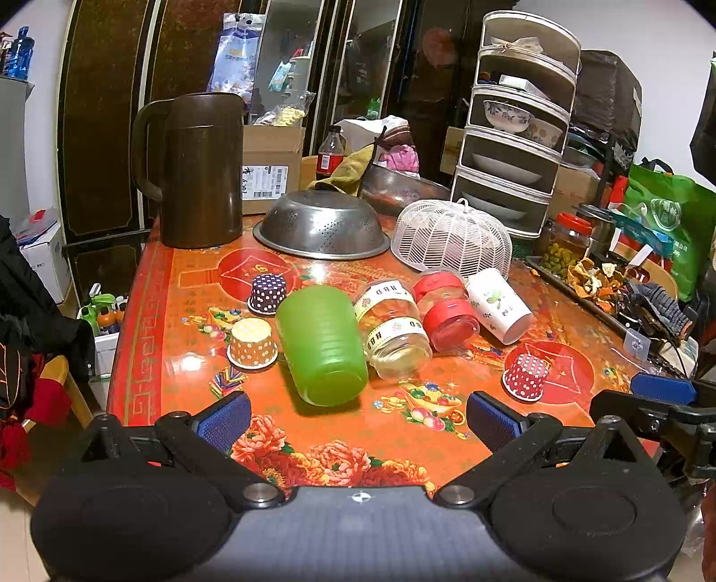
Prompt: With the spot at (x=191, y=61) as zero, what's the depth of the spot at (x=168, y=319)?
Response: -36.8 cm

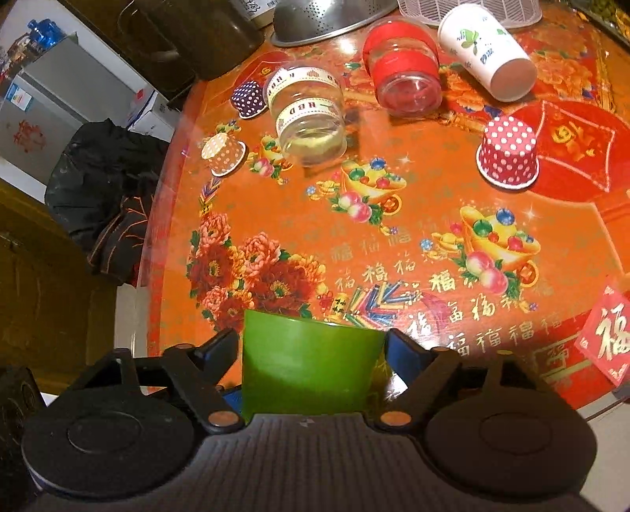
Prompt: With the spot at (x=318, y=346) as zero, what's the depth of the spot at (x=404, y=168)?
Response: 10.3 cm

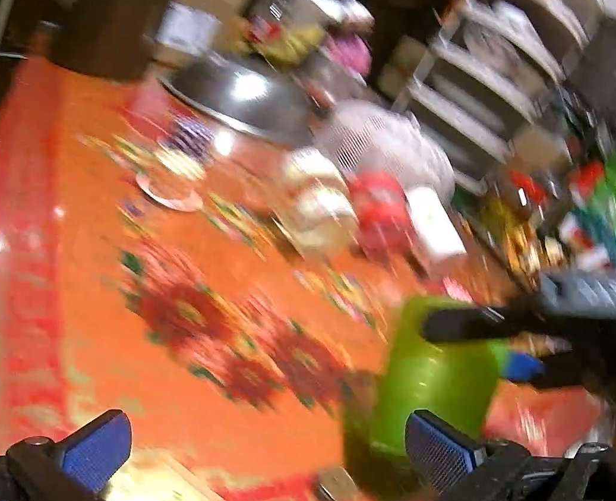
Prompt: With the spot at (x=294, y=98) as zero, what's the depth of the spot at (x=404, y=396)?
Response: -40.8 cm

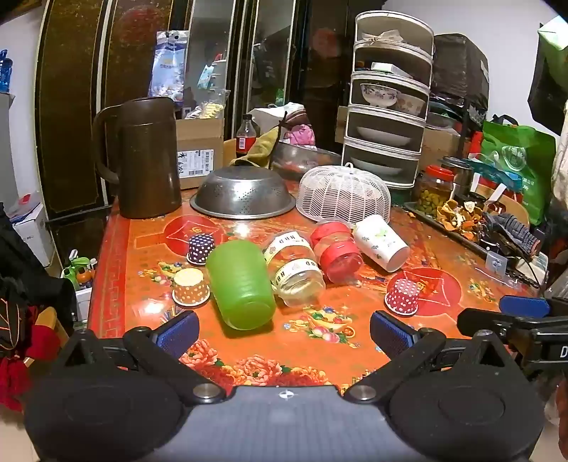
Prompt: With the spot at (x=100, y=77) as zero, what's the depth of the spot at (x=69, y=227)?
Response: 21.3 cm

